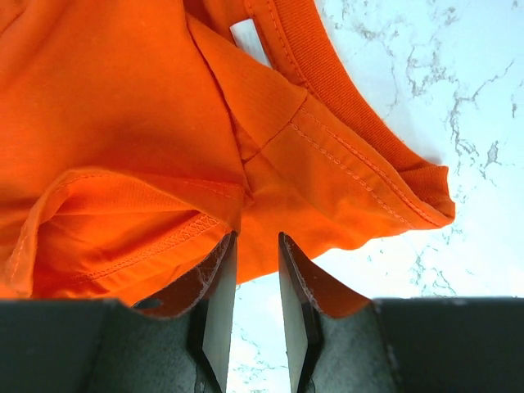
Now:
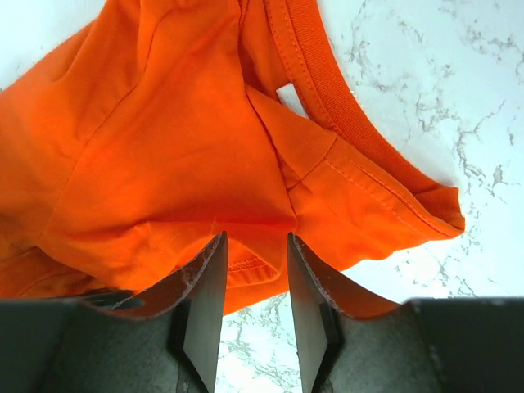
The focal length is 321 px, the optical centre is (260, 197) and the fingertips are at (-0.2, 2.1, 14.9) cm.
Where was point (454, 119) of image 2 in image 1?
[451, 82]
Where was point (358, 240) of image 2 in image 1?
[327, 225]
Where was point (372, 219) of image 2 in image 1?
[346, 200]
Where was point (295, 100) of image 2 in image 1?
[254, 42]
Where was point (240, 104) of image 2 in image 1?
[180, 42]
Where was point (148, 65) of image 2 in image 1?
out of view
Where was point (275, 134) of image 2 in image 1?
[227, 87]
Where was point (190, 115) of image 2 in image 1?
[111, 55]
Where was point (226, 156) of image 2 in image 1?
[162, 113]
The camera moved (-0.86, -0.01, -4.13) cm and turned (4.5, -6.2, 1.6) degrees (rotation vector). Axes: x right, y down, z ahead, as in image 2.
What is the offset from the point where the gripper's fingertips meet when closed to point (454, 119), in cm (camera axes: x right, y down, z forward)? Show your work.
Match in image 1: (451, 82)
Lens distortion: small
Without the rotation = (451, 82) rotated by (-4.5, 6.2, -1.6) degrees = (492, 97)
Shift in x = 492 - 454 = 38 px
Pixels from centre = 492 - 260 = 232 px
Depth = (focal length · move right - pixels from centre · move ahead) / shift = (321 · (-0.86) - 232 · (-4.13)) / 38 = (-276.06 - (-958.16)) / 38 = 682.1 / 38 = 17.9 cm
Right of the camera ≈ 11.0 cm
Down from the camera ≈ -4.4 cm
From the fingertips = (right, down, depth) - fingertips = (11.0, -4.4, 17.9) - (-0.2, 2.1, 14.9) = (11.2, -6.5, 3.0) cm
If I closed now, would that point be between the fingertips? no
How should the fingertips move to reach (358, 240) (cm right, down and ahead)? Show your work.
Match in image 1: (327, 225)
Lens distortion: small
Without the rotation = (327, 225) rotated by (-4.5, 6.2, -1.6) degrees = (366, 249)
Shift in y = 249 - 240 = 9 px, too small to triangulate
Estimated depth ≈ 20.0 cm
Right of the camera = (x - centre x) · depth / focal length = (358 - 260) · 20.0 / 321 = 6.1 cm
Down from the camera = (y - centre y) · depth / focal length = (240 - 197) · 20.0 / 321 = 2.7 cm
From the fingertips = (right, down, depth) - fingertips = (6.1, 2.7, 20.0) - (-0.2, 2.1, 14.9) = (6.3, 0.6, 5.1) cm
If I closed now, would that point be between the fingertips? no
